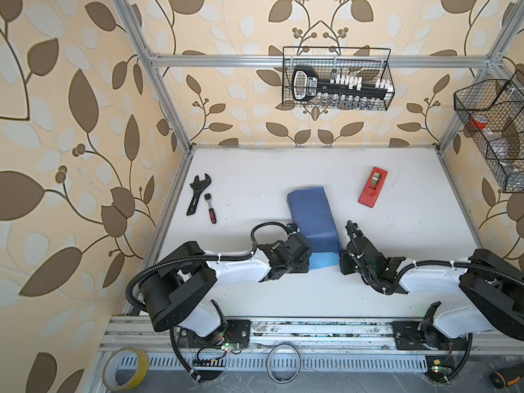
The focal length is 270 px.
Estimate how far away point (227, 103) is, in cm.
108.8
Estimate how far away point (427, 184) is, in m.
1.101
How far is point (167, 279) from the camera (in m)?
0.471
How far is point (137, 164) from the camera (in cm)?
90.3
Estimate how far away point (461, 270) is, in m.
0.495
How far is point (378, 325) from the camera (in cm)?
78.0
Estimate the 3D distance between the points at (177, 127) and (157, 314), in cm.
90.4
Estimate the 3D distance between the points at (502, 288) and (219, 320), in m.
0.592
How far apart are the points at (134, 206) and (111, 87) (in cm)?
38.0
